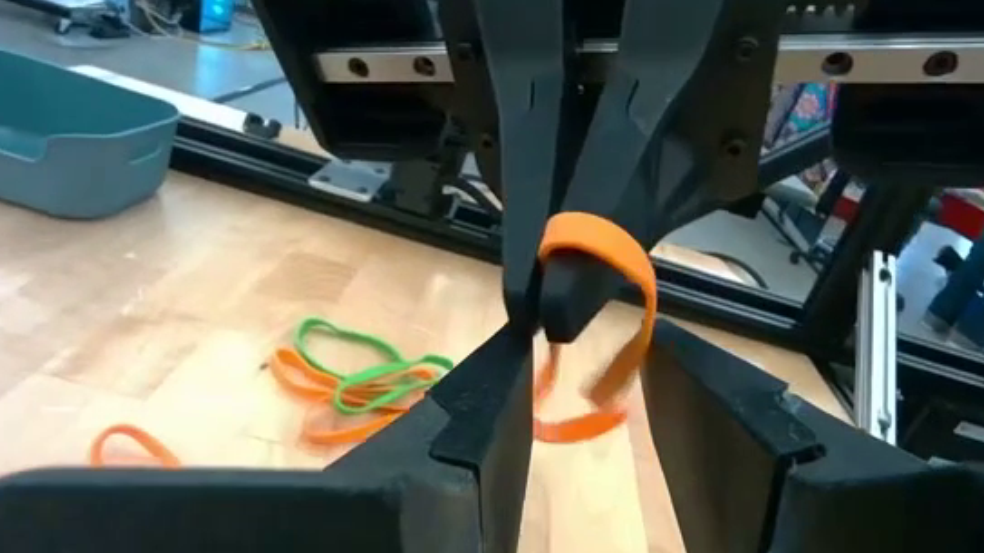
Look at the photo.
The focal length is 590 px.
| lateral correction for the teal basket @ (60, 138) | left |
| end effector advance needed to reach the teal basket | 228 millimeters |
